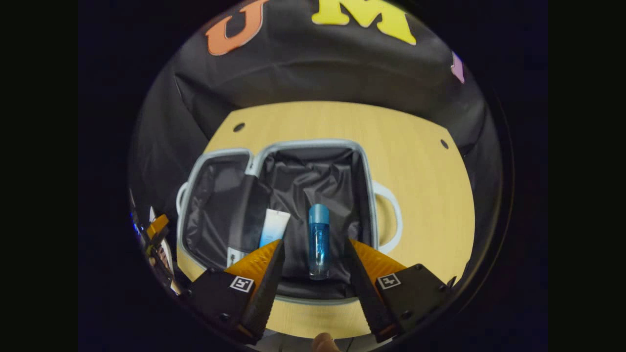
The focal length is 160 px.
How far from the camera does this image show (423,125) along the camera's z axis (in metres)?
0.470

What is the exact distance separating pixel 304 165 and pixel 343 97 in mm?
390

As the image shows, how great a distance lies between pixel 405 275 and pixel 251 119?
64.1cm

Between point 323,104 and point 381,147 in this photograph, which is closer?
point 381,147

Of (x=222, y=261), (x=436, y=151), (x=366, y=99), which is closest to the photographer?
(x=222, y=261)

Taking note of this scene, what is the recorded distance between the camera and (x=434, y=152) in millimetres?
400

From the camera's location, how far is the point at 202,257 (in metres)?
0.232

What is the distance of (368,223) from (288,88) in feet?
1.978

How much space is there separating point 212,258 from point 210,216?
11.1 centimetres

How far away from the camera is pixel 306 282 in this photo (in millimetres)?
217

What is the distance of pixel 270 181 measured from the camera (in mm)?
340

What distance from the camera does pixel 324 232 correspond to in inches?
10.30

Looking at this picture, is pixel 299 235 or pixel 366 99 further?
pixel 366 99

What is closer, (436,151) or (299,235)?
(299,235)

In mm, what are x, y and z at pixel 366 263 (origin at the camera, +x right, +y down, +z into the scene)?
(39, 73, 95)

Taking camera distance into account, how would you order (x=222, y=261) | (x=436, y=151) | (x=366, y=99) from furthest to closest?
1. (x=366, y=99)
2. (x=436, y=151)
3. (x=222, y=261)

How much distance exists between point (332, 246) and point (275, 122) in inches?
18.40

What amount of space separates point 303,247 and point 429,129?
2.101 ft

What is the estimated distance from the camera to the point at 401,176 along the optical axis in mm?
362

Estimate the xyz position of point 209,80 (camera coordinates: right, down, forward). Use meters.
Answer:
(-0.511, -0.542, 0.458)

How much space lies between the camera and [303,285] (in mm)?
209

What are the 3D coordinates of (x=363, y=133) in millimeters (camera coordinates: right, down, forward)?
(152, -158, 444)

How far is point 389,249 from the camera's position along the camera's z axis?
0.262 meters
